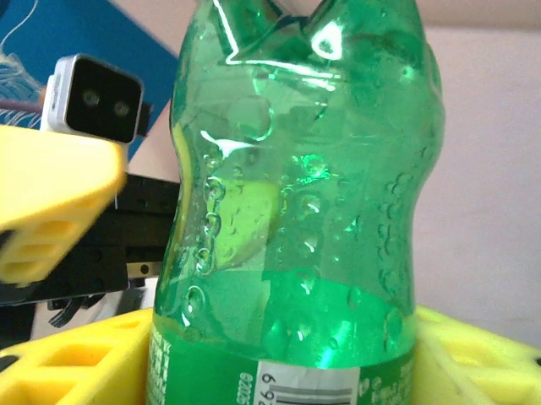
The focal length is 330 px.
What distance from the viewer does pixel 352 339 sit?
6.2cm

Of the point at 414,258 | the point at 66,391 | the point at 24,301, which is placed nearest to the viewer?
the point at 66,391

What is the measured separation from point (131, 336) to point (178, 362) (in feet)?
0.053

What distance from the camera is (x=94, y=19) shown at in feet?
1.814

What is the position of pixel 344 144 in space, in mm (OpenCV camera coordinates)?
(16, -12, 72)

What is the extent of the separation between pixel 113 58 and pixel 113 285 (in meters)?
0.553

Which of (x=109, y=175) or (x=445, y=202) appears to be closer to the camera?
(x=109, y=175)

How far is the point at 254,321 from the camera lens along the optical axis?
2.44 inches

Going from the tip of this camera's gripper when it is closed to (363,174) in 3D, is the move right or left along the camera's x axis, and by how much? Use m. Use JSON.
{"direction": "right", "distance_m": 0.019}

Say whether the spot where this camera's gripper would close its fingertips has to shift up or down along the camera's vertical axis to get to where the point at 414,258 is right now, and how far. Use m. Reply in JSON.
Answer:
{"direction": "down", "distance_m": 0.033}

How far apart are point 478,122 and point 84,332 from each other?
0.462 meters

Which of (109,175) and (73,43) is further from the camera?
(73,43)

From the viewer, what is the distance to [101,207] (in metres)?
0.107

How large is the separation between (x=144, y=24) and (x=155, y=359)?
0.670 meters

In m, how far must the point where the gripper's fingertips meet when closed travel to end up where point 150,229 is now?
0.135

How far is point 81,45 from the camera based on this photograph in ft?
1.829

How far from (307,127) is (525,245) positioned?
0.362 metres

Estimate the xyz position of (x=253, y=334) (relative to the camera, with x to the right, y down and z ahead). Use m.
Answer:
(-0.003, 0.024, 0.061)

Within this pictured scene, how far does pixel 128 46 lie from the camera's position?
59.8 centimetres

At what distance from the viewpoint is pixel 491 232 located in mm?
351

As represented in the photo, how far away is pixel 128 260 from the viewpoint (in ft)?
0.633

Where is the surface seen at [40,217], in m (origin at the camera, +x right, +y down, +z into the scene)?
(-0.068, 0.004, 0.098)

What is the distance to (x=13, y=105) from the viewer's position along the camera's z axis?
54.0 cm

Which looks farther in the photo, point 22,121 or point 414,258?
point 22,121

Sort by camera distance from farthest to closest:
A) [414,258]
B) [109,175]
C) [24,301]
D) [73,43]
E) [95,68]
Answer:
1. [73,43]
2. [414,258]
3. [95,68]
4. [24,301]
5. [109,175]

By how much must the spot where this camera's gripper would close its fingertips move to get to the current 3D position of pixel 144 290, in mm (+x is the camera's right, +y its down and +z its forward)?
(-263, 153, 606)

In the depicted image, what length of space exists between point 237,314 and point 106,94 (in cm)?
17.7
